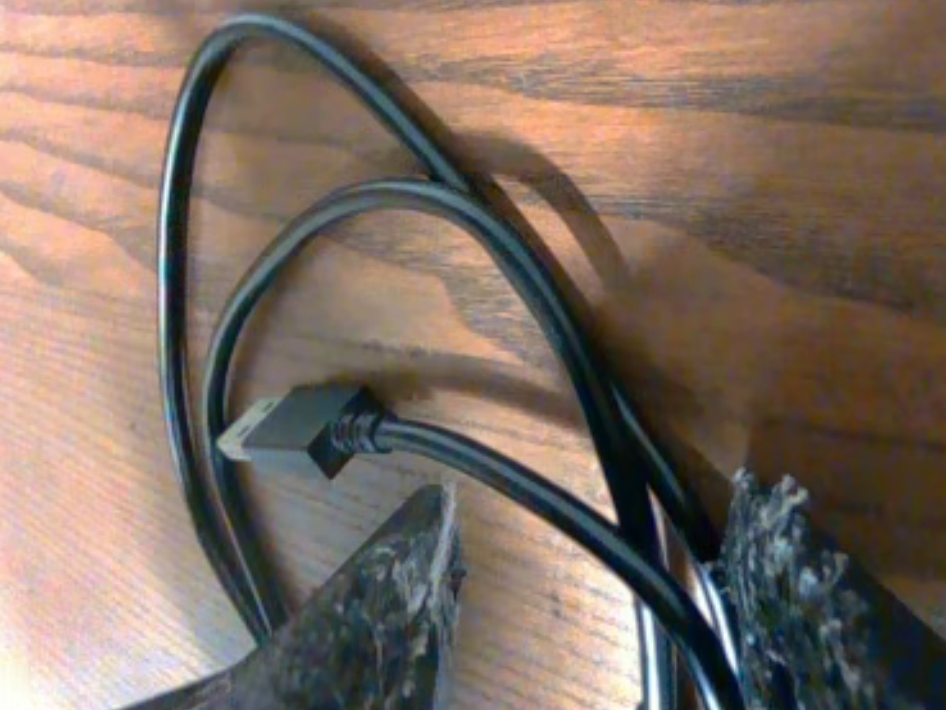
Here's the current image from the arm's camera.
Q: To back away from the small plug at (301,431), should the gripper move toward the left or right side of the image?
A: Right
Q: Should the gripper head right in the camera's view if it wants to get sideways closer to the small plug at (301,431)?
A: No
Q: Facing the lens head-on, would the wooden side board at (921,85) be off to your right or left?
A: Left
